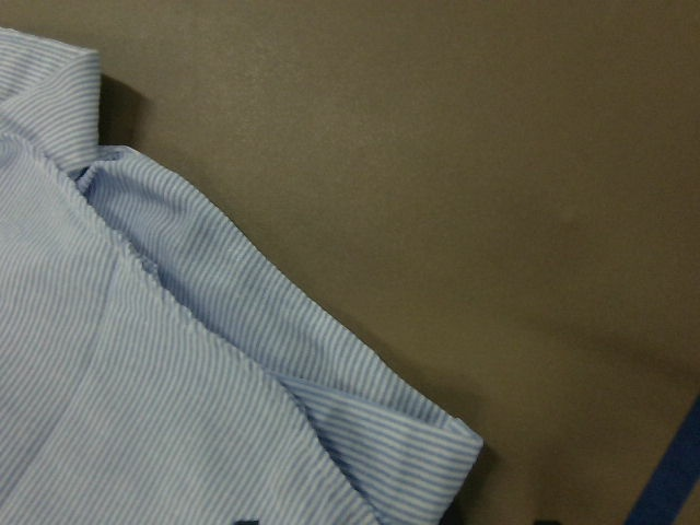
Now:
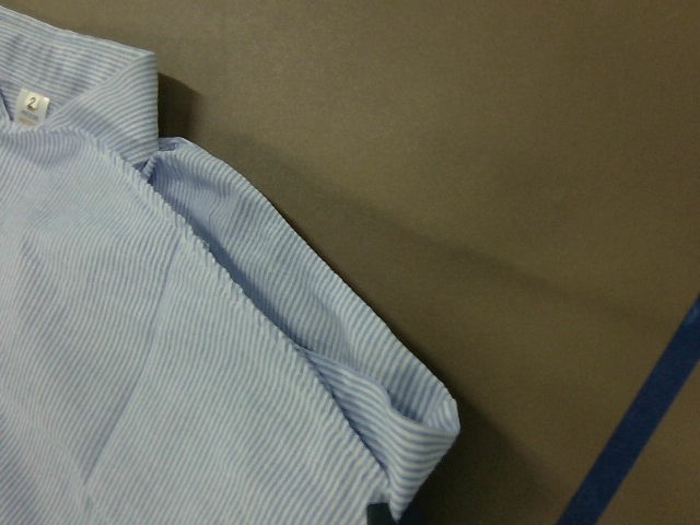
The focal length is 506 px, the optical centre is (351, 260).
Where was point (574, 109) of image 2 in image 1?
[585, 119]
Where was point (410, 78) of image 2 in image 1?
[400, 83]
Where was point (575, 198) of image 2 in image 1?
[590, 217]
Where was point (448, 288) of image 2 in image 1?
[445, 319]
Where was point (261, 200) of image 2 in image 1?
[224, 220]
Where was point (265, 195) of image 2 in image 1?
[227, 214]
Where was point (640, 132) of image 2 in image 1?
[659, 145]
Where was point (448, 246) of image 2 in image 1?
[445, 270]
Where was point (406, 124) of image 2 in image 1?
[395, 132]
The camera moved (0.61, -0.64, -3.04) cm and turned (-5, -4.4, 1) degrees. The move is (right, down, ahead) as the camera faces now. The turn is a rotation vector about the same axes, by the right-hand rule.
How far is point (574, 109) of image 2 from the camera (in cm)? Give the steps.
Same point in image 1: (585, 119)
Lens distortion: small
Without the rotation = (585, 119) rotated by (5, 4.4, -1) degrees = (639, 58)
Parallax in x = 639 - 574 = 65 px
Pixels from centre = 639 - 351 = 288 px
Depth = (focal length * move right - pixels from centre * move ahead) / parallax = (506 * 0.61 - 288 * (-3.04)) / 65 = (308.66 - (-875.52)) / 65 = 1184.18 / 65 = 18.2 cm
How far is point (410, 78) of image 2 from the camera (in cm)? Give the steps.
Same point in image 1: (400, 83)
Lens distortion: small
Without the rotation = (400, 83) rotated by (5, 4.4, -1) degrees = (438, 28)
Parallax in y = 28 - 78 = -50 px
Pixels from centre = 28 - 260 = -232 px
Depth = (focal length * move down - pixels from centre * move ahead) / parallax = (506 * (-0.64) - (-232) * (-3.04)) / (-50) = (-323.84 - 705.28) / (-50) = -1029.12 / (-50) = 20.6 cm
